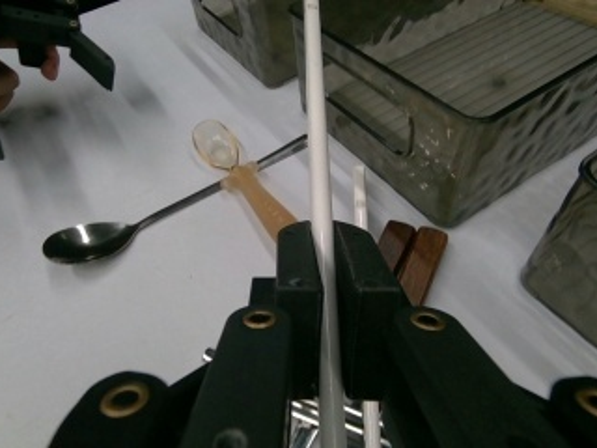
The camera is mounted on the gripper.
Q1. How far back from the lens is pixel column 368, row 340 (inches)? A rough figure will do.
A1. 3 in.

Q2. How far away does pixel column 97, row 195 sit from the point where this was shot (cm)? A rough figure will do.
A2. 28 cm.

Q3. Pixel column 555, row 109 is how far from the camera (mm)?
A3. 200 mm.

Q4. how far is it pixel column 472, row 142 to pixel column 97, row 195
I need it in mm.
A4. 239 mm.

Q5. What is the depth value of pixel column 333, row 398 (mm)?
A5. 77 mm.

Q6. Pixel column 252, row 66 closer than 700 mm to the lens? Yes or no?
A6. Yes.

